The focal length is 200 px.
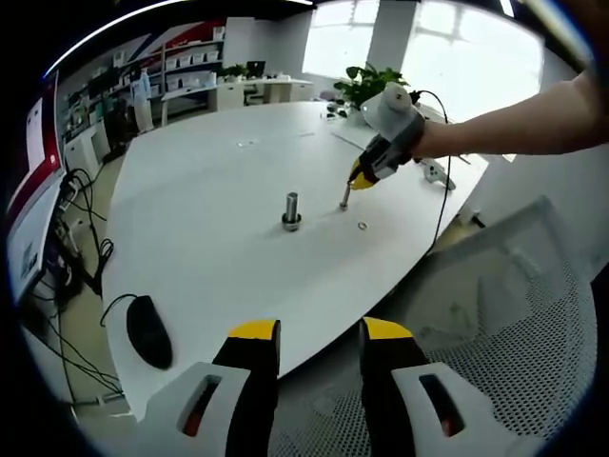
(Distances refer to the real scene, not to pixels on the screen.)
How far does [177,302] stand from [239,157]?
1.406ft

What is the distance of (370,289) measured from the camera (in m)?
0.294

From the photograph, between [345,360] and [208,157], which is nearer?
[345,360]

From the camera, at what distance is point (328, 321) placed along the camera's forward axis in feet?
0.828

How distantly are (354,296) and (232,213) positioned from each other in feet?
0.871

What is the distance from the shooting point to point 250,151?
54.7 cm

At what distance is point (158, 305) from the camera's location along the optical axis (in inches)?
8.47

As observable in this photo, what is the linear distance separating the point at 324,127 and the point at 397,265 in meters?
0.704

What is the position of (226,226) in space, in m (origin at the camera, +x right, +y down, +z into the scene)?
(-0.164, -0.010, 0.340)

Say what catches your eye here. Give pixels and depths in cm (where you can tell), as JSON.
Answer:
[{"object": "black mouse", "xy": [149, 332]}, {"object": "round white table", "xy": [209, 190], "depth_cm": 40.0}, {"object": "loose washer", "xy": [362, 227], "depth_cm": 38.7}, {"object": "potted plant", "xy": [366, 90], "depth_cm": 81.1}, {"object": "thicker stud", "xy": [291, 210], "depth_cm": 32.8}, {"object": "grey mesh chair", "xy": [495, 314]}]

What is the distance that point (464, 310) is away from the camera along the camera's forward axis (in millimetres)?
200

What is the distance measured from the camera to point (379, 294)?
290mm

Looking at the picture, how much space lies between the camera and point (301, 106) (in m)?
1.079

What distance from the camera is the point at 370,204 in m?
0.445

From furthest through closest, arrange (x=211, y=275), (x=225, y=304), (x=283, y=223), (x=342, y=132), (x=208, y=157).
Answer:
1. (x=342, y=132)
2. (x=208, y=157)
3. (x=283, y=223)
4. (x=211, y=275)
5. (x=225, y=304)

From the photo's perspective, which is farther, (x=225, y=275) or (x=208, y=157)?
(x=208, y=157)

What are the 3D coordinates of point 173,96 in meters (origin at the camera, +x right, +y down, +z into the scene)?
(-2.065, -1.942, 1.838)

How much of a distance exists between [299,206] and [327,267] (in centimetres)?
15.0
